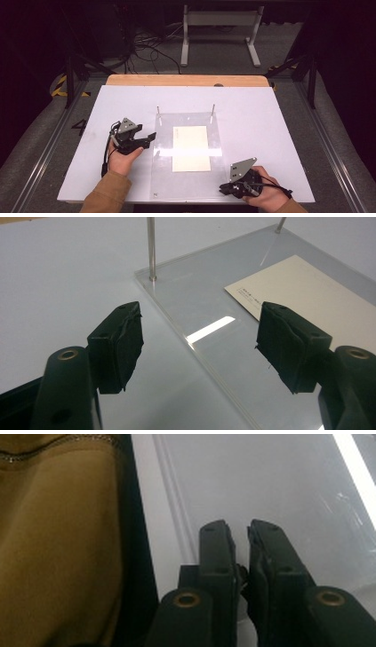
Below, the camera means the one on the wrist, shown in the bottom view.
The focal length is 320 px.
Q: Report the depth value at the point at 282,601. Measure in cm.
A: 7.4 cm
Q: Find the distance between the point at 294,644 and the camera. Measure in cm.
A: 7.6 cm
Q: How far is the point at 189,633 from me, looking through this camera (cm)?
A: 6.2 cm
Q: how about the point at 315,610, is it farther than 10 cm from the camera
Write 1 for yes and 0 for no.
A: 0
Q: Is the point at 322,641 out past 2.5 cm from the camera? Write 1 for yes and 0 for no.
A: 1
